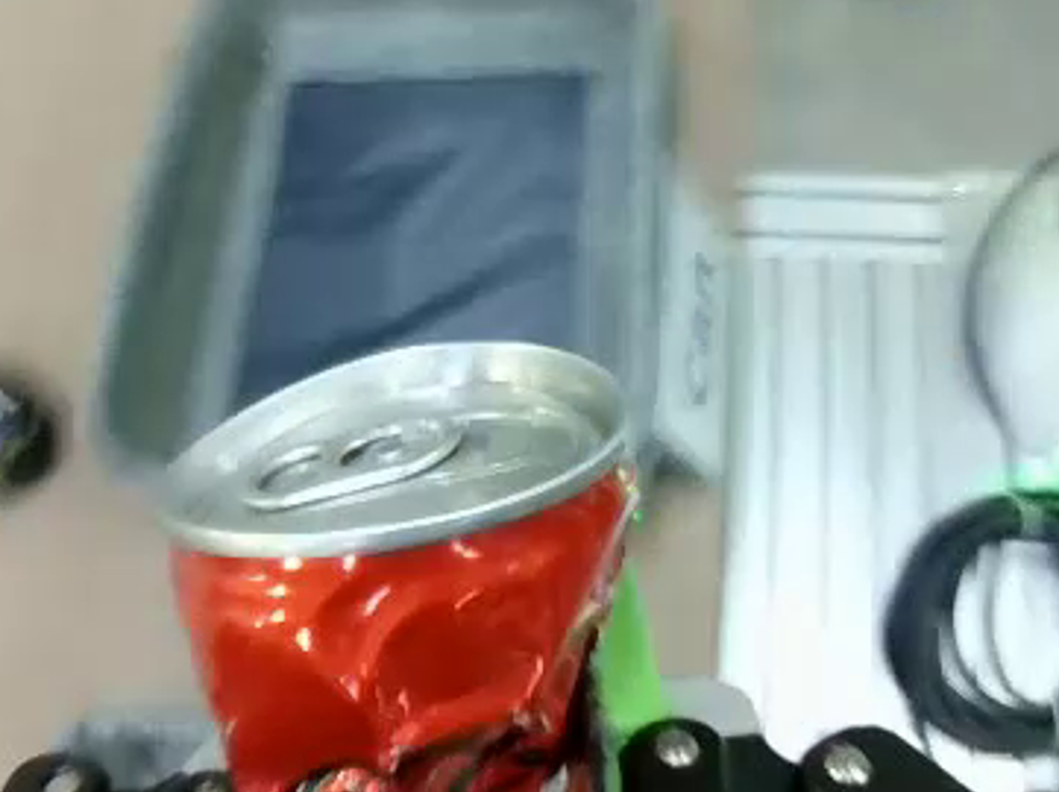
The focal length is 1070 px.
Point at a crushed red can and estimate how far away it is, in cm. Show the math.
Pixel: (397, 535)
Edge pixels: (207, 689), (585, 670)
Size in the image = √((585 - 207)² + (689 - 670)²) = 378 px
True size ≈ 4.3 cm
Depth = focal length × true size / size in the image = 1070 × 4.3 / 378 = 12.2 cm
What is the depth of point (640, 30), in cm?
45.8
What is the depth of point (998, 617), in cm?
52.2
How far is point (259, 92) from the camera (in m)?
0.546
